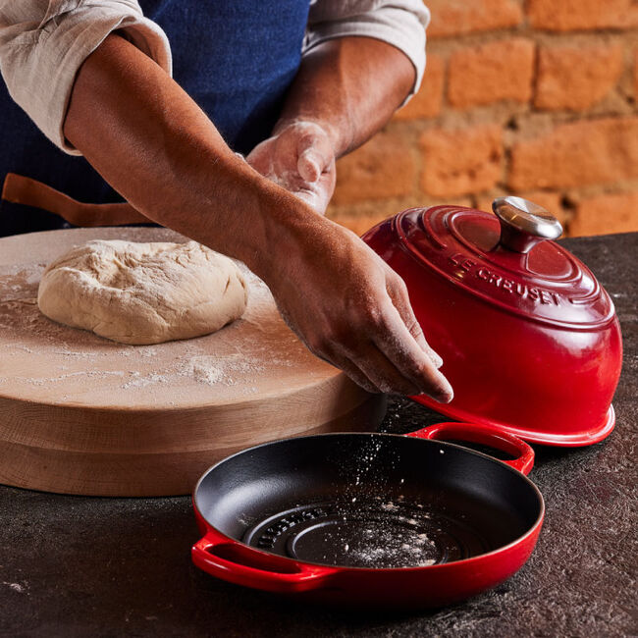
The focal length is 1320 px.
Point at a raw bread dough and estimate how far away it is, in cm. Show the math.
Position in the image: (143, 291)
Opposite edges: (39, 289), (245, 292)
Span in the image = sqrt((245 - 39)**2 + (292 - 289)**2) = 206 px
True span ~ 17.9 cm
Distance from the camera = focal length * true span / span in the image = 1320 * 17.9 / 206 = 114.7 cm
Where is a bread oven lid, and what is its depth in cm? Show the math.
Position in the image: (507, 261)
Opposite edges: (399, 214), (613, 310)
Span in the image = sqrt((613 - 399)**2 + (310 - 214)**2) = 235 px
True span ~ 18.3 cm
Distance from the camera = focal length * true span / span in the image = 1320 * 18.3 / 235 = 102.8 cm
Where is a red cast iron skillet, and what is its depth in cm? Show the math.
Position in the image: (372, 517)
Opposite edges: (198, 523), (543, 508)
Span in the image = sqrt((543 - 198)**2 + (523 - 508)**2) = 345 px
True span ~ 23.7 cm
Distance from the camera = focal length * true span / span in the image = 1320 * 23.7 / 345 = 90.7 cm
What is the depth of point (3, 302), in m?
1.19
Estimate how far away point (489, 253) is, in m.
1.03
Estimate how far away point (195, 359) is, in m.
1.08
